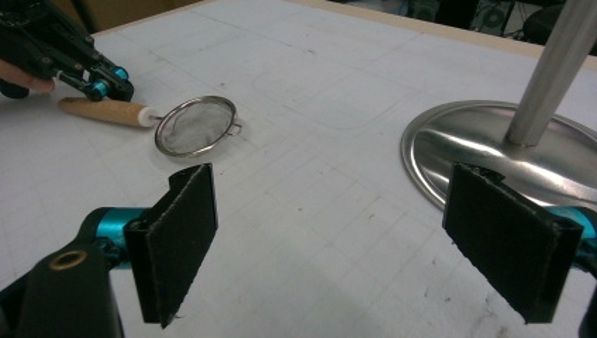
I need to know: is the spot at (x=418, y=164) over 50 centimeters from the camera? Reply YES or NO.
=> NO.
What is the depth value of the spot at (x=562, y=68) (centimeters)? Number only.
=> 16.5
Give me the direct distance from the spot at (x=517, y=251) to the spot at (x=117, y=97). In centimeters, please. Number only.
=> 33.3
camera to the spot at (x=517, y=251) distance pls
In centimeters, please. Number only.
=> 7.2
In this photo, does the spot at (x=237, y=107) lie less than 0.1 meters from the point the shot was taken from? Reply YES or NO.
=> NO.
